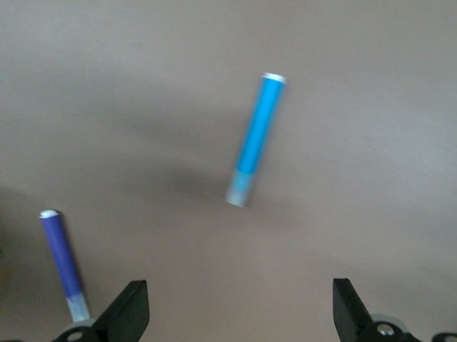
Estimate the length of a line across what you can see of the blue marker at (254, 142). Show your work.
Real size ~ 13.3 cm
Endpoints: (235, 205), (275, 74)
Size in pixels = sqrt((275 - 235)**2 + (205 - 74)**2) = 137 px
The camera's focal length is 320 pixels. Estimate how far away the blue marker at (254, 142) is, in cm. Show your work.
Distance from the camera = focal length * real size / size in pixels = 320 * 13.3 / 137 = 31.1 cm
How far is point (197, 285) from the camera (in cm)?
33.7
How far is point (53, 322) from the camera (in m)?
0.355
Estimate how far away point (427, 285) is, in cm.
32.0
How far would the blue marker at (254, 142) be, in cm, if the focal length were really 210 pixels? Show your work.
Distance from the camera = focal length * real size / size in pixels = 210 * 13.3 / 137 = 20.4 cm
